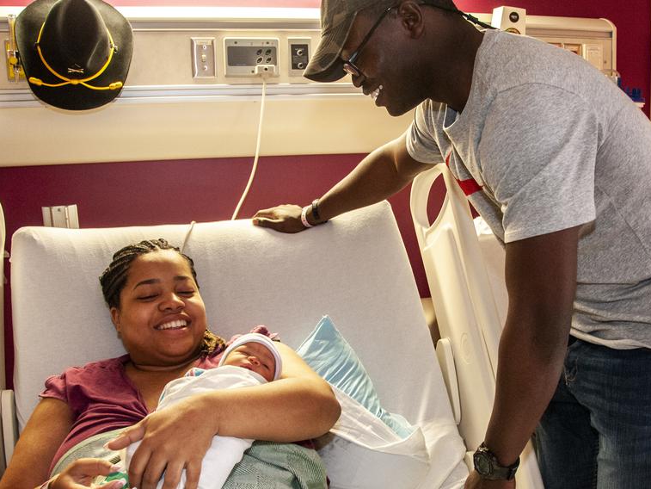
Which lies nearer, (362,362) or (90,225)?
(362,362)

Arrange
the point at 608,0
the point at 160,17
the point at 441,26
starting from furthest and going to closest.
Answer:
the point at 608,0
the point at 160,17
the point at 441,26

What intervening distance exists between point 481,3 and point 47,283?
1909 mm

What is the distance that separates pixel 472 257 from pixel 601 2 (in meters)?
1.67

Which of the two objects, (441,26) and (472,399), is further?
(472,399)

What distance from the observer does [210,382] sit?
1.51 metres

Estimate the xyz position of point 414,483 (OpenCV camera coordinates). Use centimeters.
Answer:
(21, 57, 173)

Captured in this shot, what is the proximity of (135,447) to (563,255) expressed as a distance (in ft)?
2.73

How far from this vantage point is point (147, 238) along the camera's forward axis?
2099 millimetres

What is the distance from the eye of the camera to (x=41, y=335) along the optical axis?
1.89 m

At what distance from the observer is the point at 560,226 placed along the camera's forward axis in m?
1.10

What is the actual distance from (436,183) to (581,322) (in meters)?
1.44

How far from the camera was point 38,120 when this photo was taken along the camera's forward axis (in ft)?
7.61

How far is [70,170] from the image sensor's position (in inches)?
97.0

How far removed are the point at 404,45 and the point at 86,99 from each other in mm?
1244

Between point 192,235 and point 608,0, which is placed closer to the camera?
point 192,235

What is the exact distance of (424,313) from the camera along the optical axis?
2.23 m

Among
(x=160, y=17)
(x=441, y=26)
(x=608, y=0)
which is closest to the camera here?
(x=441, y=26)

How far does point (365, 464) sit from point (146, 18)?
5.03ft

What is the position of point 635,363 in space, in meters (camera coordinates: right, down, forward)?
(0.59, 0.23, 1.39)

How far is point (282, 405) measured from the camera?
1.50 m

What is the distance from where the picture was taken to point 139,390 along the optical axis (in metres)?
1.75

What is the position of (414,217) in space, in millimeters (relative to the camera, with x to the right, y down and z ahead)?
(286, -86, 2322)
